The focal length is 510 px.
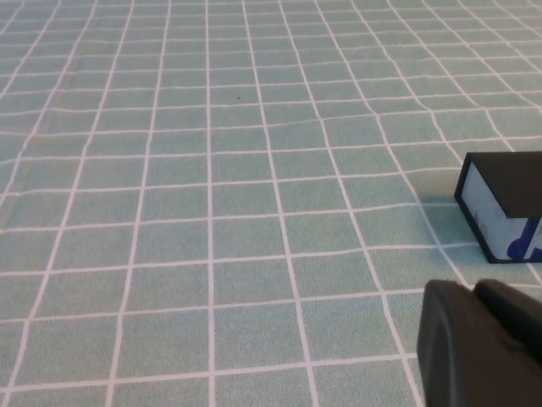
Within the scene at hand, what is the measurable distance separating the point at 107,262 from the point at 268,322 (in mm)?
111

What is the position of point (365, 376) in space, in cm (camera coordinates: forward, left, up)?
(25.3, -4.8, -8.2)

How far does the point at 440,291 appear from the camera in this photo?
104mm

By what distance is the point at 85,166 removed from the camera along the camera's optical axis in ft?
1.317

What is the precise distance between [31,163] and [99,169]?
0.185ft

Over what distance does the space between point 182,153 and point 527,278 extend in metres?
0.263

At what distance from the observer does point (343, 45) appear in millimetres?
584

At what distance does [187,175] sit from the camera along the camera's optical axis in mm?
389

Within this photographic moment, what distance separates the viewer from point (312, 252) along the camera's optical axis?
1.053ft

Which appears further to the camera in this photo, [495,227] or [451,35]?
[451,35]

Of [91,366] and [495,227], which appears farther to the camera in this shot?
[495,227]

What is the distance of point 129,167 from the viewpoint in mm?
400

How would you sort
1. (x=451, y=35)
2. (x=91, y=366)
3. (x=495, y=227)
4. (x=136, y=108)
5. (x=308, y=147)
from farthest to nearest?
(x=451, y=35) > (x=136, y=108) > (x=308, y=147) > (x=495, y=227) > (x=91, y=366)

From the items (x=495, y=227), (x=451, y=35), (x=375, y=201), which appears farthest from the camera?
(x=451, y=35)

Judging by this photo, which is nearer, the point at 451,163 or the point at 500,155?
the point at 500,155

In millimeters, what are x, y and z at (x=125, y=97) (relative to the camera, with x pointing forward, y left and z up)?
(491, 136, 108)

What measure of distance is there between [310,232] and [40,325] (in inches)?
6.64

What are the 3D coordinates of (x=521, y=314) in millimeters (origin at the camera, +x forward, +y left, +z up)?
(92, -45, -19)

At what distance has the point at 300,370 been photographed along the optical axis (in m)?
0.257

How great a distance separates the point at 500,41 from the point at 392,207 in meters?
0.344

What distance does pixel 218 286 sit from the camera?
302 mm

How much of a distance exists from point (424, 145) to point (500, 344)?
352 mm

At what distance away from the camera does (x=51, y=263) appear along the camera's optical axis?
1.049 ft
